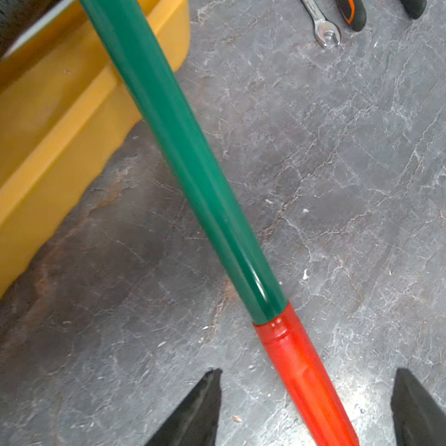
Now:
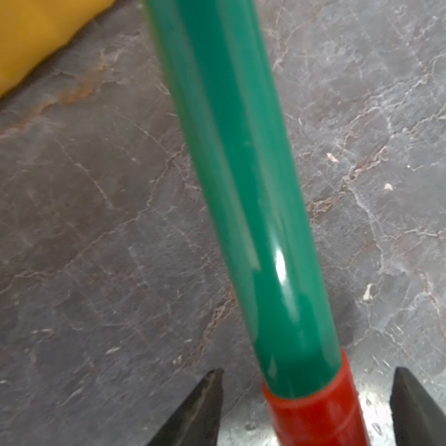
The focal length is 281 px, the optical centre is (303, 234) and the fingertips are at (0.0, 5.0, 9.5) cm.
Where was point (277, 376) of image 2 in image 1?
[258, 315]
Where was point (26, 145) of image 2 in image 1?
[83, 237]
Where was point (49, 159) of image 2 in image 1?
[99, 242]
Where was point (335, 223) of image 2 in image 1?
[278, 239]
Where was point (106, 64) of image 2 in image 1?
[121, 178]
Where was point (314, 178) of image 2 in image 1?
[260, 215]
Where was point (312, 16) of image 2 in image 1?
[240, 119]
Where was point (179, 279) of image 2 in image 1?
[192, 293]
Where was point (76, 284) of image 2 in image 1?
[131, 311]
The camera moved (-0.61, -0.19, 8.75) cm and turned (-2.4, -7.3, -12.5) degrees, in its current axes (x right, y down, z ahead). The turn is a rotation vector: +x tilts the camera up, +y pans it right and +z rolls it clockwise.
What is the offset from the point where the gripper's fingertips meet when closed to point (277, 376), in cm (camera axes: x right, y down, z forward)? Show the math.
In image 1: (258, 315)
Lens distortion: small
Corrected for the turn = (258, 315) rotated by (2.4, 7.3, 12.5) degrees = (279, 294)
Parallax in y = 294 - 376 = -82 px
Pixels from centre = 294 - 234 = 60 px
Depth = (focal length × move down - pixels from centre × move ahead) / parallax = (281 × (-0.19) - 60 × 8.75) / (-82) = (-53.39 - 525) / (-82) = -578.39 / (-82) = 7.1 cm
Right of the camera ≈ -0.7 cm
Down from the camera ≈ 3.4 cm
Offset = (right, down, depth) - fingertips = (-0.7, 3.4, 7.1) - (0.0, 5.0, 9.5) = (-0.7, -1.6, -2.4) cm
Is that point where the fingertips would close? no
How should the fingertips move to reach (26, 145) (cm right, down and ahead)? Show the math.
In image 1: (83, 237)
Lens distortion: small
Corrected for the turn = (83, 237) rotated by (2.4, 7.3, 12.5) degrees = (140, 185)
Parallax in x = 140 - 26 = 114 px
Pixels from centre = 140 - 303 = -163 px
Depth = (focal length × move right - pixels from centre × move ahead) / parallax = (281 × (-0.61) - (-163) × 8.75) / 114 = (-171.41 - (-1426.25)) / 114 = 1254.84 / 114 = 11.0 cm
Right of the camera ≈ -10.9 cm
Down from the camera ≈ -3.3 cm
Offset = (right, down, depth) - fingertips = (-10.9, -3.3, 11.0) - (0.0, 5.0, 9.5) = (-10.9, -8.3, 1.5) cm
Is that point where the fingertips would close? no
